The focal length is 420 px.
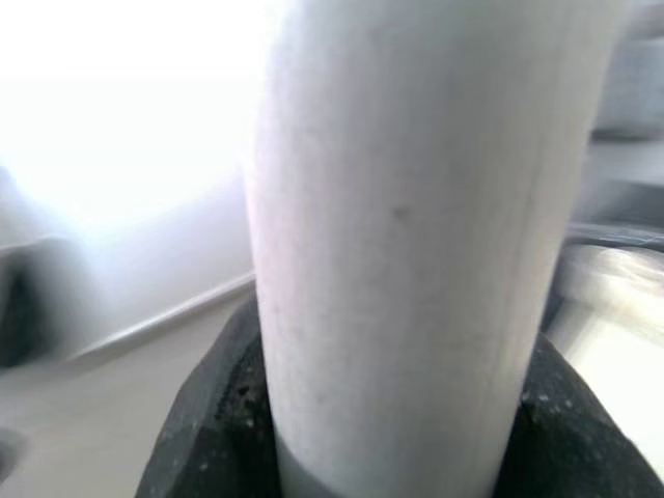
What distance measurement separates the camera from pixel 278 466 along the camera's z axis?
62 mm

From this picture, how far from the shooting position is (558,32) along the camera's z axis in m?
0.043

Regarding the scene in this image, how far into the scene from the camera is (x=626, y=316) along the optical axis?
279 mm

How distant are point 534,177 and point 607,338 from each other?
282 millimetres

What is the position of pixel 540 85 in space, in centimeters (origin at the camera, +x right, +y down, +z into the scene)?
(2.3, -1.8, 4.6)

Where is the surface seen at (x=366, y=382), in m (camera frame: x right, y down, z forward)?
(0.004, 0.017, 0.052)

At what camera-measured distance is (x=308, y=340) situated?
0.052 meters

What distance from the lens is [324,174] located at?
5.0 cm

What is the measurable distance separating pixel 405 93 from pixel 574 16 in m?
0.019

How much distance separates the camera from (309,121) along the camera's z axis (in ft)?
0.159

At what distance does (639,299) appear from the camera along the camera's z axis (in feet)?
0.925

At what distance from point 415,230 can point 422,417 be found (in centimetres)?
2.4

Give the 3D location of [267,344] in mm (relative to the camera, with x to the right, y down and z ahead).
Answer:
(-9, 14, 59)

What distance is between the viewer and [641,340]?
26.2cm

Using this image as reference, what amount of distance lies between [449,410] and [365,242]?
24 millimetres

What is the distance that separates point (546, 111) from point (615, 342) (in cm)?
28.4

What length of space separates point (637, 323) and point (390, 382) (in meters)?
0.293

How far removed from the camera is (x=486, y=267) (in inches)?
2.10
